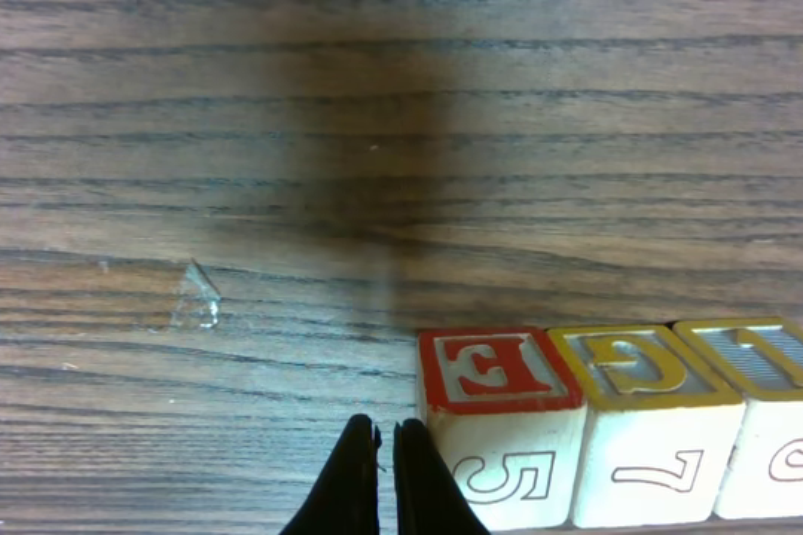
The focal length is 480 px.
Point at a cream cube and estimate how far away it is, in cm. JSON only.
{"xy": [665, 409], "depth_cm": 8.6}
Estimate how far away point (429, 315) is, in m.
0.11
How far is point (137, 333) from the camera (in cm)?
11.0
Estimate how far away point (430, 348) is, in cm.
10.3
